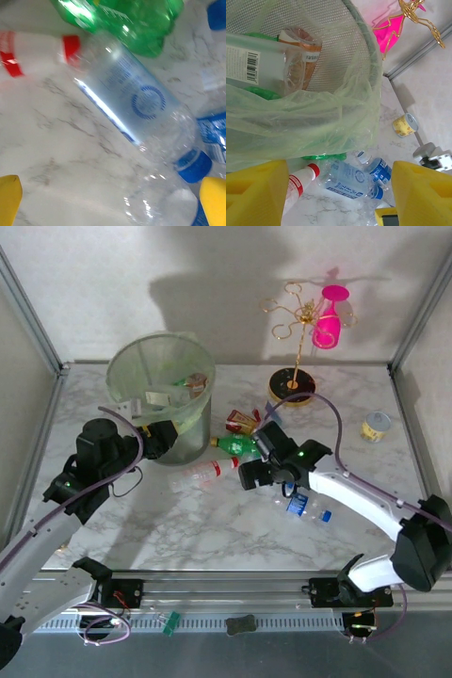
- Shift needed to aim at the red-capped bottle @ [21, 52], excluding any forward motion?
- 8.7 centimeters left and 5.2 centimeters up
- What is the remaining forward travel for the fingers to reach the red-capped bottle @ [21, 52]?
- 11.6 centimeters
